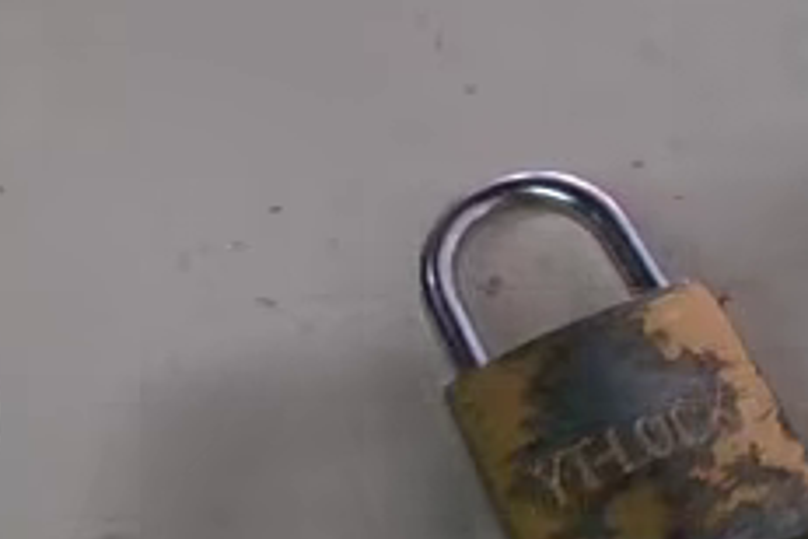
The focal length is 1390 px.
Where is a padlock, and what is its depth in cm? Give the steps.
Pixel: (638, 460)
Edges: (473, 451), (738, 331)
Span in the image = √((738 − 473)² + (451 − 331)²) = 291 px
True span ≈ 2.2 cm
Depth = focal length × true span / span in the image = 1390 × 2.2 / 291 = 10.5 cm
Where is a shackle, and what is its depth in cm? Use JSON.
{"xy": [547, 190], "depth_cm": 12.4}
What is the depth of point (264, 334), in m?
0.124
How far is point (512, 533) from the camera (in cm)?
10.3
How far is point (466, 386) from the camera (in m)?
0.109
